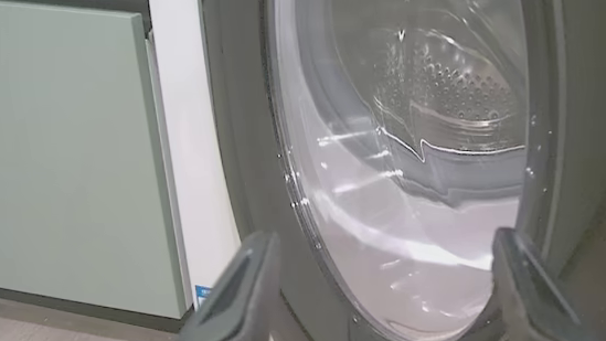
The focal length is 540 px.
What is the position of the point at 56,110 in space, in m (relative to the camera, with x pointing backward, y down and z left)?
(-0.620, -0.062, 0.254)

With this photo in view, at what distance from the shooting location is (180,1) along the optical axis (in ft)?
1.679

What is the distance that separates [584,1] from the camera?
0.356 feet

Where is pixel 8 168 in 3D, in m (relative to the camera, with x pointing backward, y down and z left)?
(-0.684, -0.002, 0.333)

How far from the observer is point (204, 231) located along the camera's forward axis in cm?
64.7

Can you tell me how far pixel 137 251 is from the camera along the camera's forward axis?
27.37 inches

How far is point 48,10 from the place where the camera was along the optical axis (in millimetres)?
560

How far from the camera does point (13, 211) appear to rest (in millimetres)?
720

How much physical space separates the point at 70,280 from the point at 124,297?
0.074m

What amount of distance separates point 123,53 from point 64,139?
0.138m

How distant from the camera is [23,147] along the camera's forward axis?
26.01 inches

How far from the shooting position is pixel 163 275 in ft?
2.315

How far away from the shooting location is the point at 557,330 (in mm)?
77

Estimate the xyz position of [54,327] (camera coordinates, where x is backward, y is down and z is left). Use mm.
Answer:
(-877, 234, 365)
